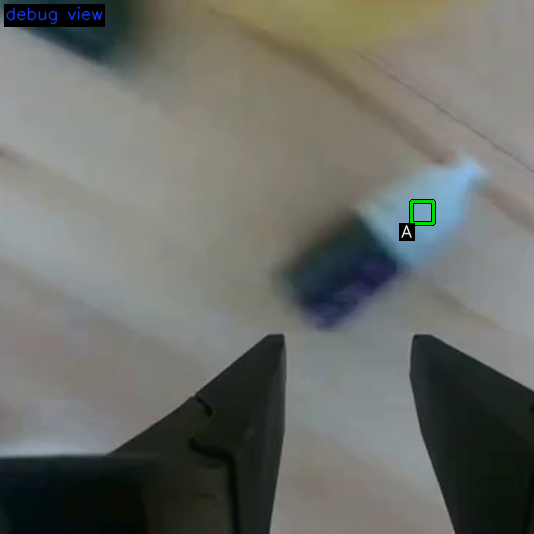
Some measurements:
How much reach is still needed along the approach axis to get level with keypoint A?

0.017 m

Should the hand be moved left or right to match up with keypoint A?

right

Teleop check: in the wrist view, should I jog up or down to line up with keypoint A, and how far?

up by 0.028 m

